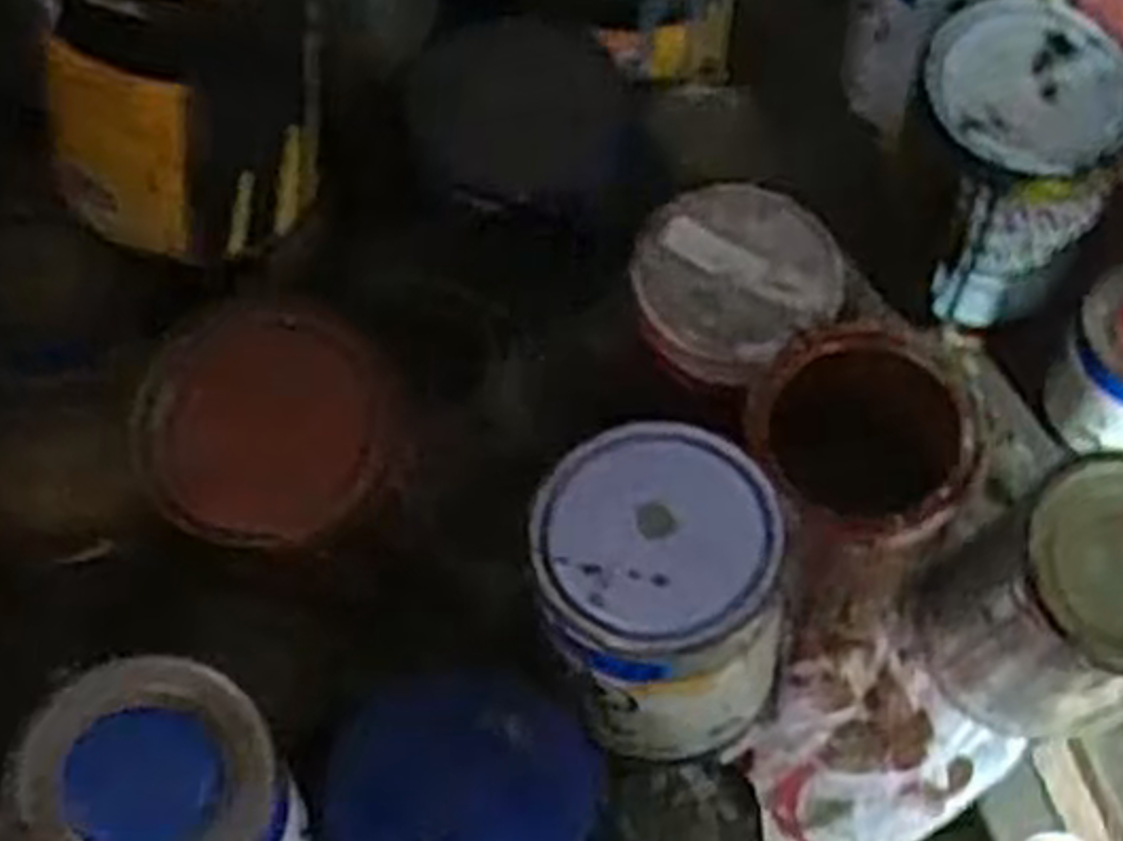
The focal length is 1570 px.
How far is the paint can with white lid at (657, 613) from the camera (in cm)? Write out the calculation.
Edge pixels: (655, 420), (655, 762)
Physical span ≈ 14.6 cm
Span in pixels = 762 − 420 = 342 px
Distance from the camera = focal length × physical span / span in pixels = 1570 × 14.6 / 342 = 67.0 cm
